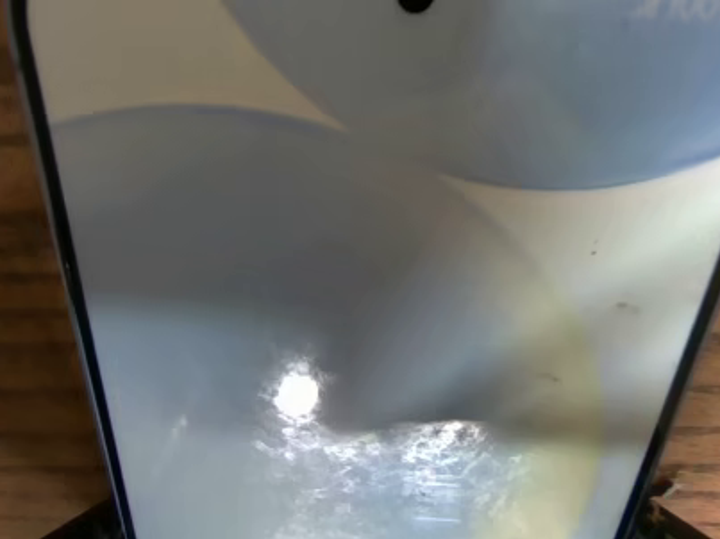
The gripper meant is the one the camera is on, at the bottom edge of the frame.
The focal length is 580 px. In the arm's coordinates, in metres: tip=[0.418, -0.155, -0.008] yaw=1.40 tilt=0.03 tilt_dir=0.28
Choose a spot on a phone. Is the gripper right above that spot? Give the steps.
Phone: pixel (404, 199)
Spot straight below the gripper: (345, 527)
Offset right in the picture ≈ 0.006 m
Offset up in the picture ≈ 0.057 m
Picture right, in the arm's axes = (cos(yaw), sin(yaw)) = (cos(1.40), sin(1.40)) = (0.170, 0.985)
Picture up, in the arm's axes = (-sin(yaw), cos(yaw)) = (-0.985, 0.170)
Move = offset right · picture right + offset up · picture up = 0.006 · (0.170, 0.985) + 0.057 · (-0.985, 0.170) = (-0.055, 0.016) m
Target = tip + move = (0.418, -0.155) + (-0.055, 0.016) = (0.363, -0.139) m
Length of the move = √((-0.055)² + 0.016²) = 0.057 m
Lined up (within 0.02 m)? 0.057 ≥ 0.02, so no
